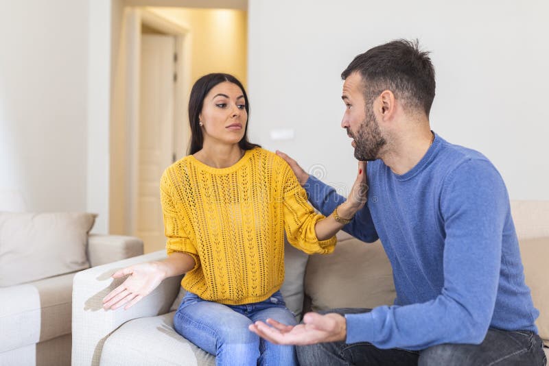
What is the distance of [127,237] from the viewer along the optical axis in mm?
2740

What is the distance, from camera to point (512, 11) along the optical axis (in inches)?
129

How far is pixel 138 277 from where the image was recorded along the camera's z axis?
159 centimetres

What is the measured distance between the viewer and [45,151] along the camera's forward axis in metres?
3.56

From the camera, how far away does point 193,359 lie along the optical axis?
1.51 meters

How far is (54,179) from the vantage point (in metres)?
3.66

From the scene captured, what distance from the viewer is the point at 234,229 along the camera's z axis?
1.77m

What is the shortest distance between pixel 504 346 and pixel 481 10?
270cm

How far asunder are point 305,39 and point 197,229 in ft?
7.54

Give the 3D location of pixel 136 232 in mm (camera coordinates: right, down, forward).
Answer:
(-1259, 453, 4992)

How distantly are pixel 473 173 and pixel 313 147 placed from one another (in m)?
2.56

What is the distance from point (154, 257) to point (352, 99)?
0.95 m

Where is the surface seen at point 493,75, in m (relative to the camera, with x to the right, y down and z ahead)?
(1.33, -0.66, 3.33)

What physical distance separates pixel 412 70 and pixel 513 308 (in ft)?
1.97

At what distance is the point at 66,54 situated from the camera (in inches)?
148

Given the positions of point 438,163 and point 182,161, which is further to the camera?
point 182,161

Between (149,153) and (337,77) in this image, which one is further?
(149,153)

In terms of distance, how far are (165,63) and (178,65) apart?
0.13 meters

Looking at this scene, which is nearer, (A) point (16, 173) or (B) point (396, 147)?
(B) point (396, 147)

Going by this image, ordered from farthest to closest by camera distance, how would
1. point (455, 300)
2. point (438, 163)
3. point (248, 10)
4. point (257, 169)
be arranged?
point (248, 10) > point (257, 169) > point (438, 163) > point (455, 300)

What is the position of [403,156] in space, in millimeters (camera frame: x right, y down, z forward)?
(320, -66, 1362)

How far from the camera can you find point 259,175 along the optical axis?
1.82 meters

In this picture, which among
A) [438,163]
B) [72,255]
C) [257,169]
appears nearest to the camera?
[438,163]
